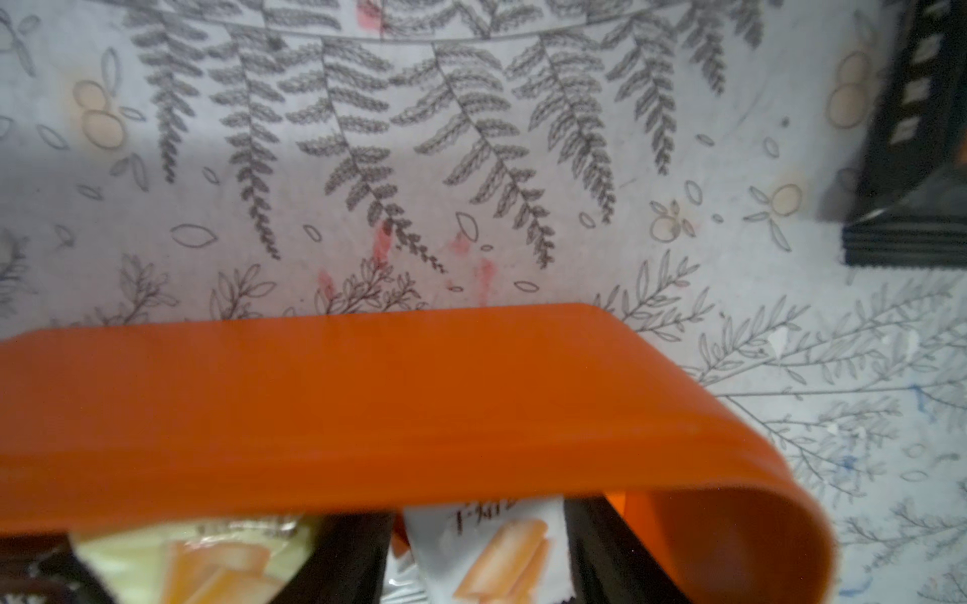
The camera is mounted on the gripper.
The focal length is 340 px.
How far do I shift left or right to line up with the box at (366, 408)? Answer in a sentence.
Compared with the fingertips, the box at (366, 408) sits off to the side by 1.8 centimeters to the left.
How far into the scene is the box at (366, 408), counting from the camera? Answer in a sentence.
In camera coordinates, the box at (366, 408) has a depth of 5.2 centimeters.
